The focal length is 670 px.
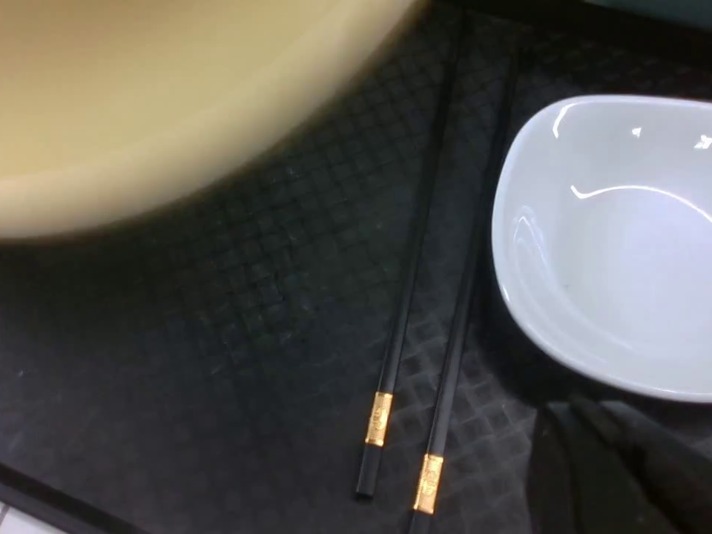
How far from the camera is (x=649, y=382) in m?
0.236

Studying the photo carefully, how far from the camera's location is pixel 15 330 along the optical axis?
0.935 ft

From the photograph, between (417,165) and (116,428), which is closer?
(116,428)

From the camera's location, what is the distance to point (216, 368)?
275 millimetres

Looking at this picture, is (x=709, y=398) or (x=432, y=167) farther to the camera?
(x=432, y=167)

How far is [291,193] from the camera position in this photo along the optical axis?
31.1 cm

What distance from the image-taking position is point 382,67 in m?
0.341

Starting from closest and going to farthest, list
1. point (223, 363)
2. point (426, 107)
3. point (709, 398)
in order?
point (709, 398) < point (223, 363) < point (426, 107)

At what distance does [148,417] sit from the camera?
266mm

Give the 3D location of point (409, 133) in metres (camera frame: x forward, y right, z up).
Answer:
(0.323, 0.025, 0.064)

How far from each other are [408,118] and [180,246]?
0.124 m

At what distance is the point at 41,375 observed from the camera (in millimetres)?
275

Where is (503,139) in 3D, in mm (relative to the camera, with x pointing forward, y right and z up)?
(319, 69, 60)

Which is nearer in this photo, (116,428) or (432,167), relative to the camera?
(116,428)

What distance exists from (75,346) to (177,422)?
0.057m

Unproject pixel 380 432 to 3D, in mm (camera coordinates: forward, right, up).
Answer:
(260, 9, -64)

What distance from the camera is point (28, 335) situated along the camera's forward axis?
28.4 centimetres

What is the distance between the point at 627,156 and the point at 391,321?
4.85 inches

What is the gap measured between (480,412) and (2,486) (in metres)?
0.185

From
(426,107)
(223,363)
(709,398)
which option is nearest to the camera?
(709,398)

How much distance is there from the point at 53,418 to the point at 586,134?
24.9 centimetres

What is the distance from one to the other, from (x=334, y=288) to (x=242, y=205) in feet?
0.197

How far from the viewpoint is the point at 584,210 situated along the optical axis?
291 mm
